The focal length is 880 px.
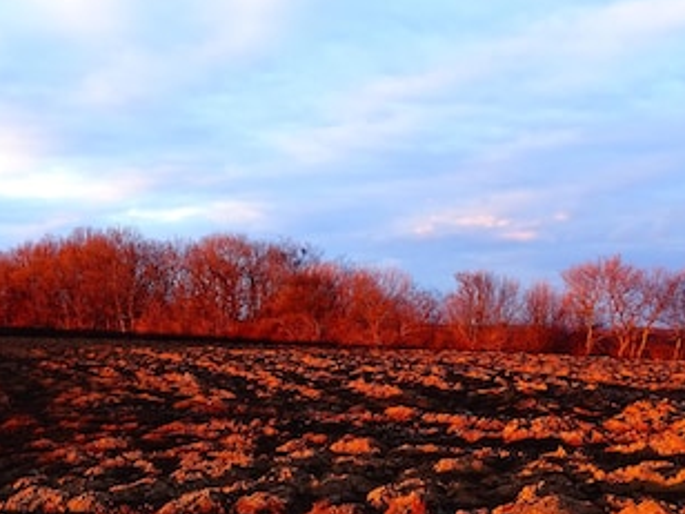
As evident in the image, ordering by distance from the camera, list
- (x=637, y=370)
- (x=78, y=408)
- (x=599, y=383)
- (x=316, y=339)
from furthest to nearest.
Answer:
(x=316, y=339)
(x=637, y=370)
(x=599, y=383)
(x=78, y=408)

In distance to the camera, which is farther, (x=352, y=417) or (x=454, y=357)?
(x=454, y=357)

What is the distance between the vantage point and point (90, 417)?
17204mm

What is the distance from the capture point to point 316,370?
28007 mm

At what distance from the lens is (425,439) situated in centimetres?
1462

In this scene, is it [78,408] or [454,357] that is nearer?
[78,408]

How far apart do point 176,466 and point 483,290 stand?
200ft

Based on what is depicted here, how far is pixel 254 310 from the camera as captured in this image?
259ft

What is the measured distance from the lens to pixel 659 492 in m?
10.5

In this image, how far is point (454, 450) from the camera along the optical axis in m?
13.3

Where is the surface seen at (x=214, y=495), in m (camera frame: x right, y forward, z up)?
(-1.49, 10.14, -2.77)

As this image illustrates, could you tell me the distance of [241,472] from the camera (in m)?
11.5

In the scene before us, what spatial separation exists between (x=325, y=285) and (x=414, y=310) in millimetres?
8898

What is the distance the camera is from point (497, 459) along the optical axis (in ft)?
40.9

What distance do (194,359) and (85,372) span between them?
21.1ft

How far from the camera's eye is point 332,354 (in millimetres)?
36725

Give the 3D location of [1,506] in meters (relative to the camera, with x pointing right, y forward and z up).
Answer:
(-3.96, 9.86, -2.91)

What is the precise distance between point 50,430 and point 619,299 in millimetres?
59073

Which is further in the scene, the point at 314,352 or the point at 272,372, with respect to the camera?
the point at 314,352

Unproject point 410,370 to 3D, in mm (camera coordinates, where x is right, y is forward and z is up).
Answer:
(2042, 27773, -3511)

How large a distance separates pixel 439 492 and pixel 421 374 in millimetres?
15926

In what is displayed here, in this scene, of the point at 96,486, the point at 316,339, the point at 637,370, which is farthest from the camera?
the point at 316,339

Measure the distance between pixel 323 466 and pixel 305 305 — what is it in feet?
201
